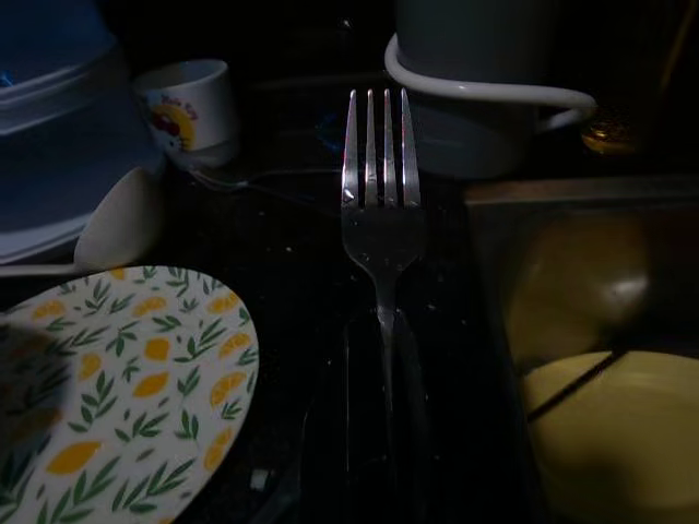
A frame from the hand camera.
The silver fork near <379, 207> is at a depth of 116 millimetres.
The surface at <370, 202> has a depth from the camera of 117 millimetres.
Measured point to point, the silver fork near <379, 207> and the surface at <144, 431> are 165 millimetres apart.
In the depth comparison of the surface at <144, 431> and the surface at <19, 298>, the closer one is the surface at <144, 431>.
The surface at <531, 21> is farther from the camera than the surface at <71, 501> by 93 millimetres.
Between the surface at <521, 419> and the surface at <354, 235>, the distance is 139 millimetres.
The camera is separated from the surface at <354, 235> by 113 millimetres.
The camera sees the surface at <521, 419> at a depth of 197 millimetres.
